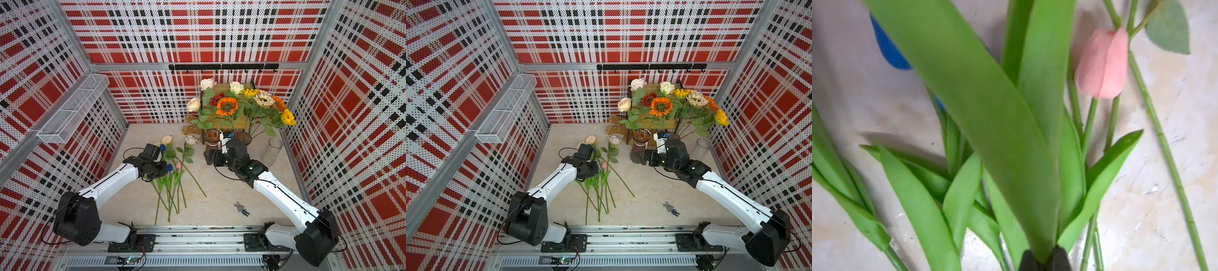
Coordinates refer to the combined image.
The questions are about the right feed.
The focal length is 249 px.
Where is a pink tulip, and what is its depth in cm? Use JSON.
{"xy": [1102, 67], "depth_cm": 15.6}
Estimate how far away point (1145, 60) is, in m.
0.20
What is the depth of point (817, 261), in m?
0.15
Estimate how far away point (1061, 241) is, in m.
0.17
